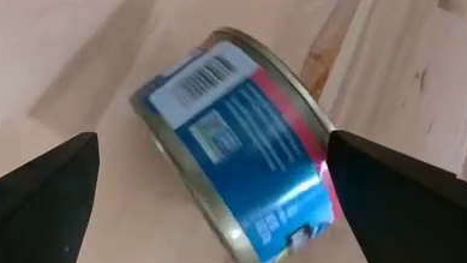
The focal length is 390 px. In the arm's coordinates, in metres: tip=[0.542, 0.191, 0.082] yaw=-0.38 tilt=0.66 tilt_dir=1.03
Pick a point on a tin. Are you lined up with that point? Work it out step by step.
Tin: at (240, 153)
Where the gripper would land, going straight down: (218, 148)
Gap right in the image ~ 0.006 m
Gap up in the image ~ -0.002 m
Image right, in the arm's axes = (cos(yaw), sin(yaw)) = (cos(-0.38), sin(-0.38)) = (0.929, -0.371)
Image up, in the arm's axes = (-sin(yaw), cos(yaw)) = (0.371, 0.929)
Move = gap right * image right + gap up * image up = 0.006 * (0.929, -0.371) + (-0.002) * (0.371, 0.929) = (0.005, -0.004) m
Target = tip + move = (0.542, 0.191) + (0.005, -0.004) = (0.547, 0.187) m
Length of the move = sqrt(0.005**2 + (-0.004)**2) = 0.006 m
Lined up (within 0.02 m)? 0.006 < 0.02, so yes
